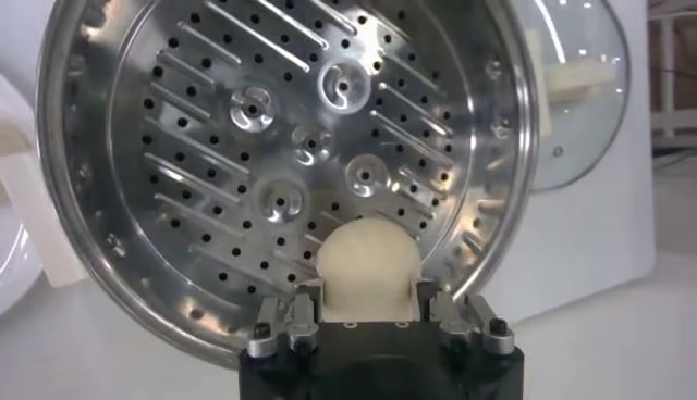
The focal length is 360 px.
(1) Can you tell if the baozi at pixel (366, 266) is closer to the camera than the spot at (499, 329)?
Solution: No
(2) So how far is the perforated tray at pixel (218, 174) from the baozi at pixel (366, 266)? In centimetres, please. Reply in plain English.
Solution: Between the perforated tray at pixel (218, 174) and the baozi at pixel (366, 266), the distance is 13.6 cm.
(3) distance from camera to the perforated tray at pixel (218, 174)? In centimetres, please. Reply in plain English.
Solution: Relative to the camera, the perforated tray at pixel (218, 174) sits at a depth of 27.4 cm.
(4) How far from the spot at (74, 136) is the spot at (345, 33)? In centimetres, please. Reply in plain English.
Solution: Going straight from the spot at (345, 33) to the spot at (74, 136) covers 19.7 cm.
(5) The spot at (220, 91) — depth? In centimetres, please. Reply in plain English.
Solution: The camera sees the spot at (220, 91) at a depth of 26.6 cm.
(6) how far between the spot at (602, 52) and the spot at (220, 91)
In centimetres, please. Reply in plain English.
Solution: The spot at (602, 52) and the spot at (220, 91) are 52.7 cm apart.
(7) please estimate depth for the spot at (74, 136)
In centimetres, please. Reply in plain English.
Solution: The distance from the camera to the spot at (74, 136) is 21.0 cm.
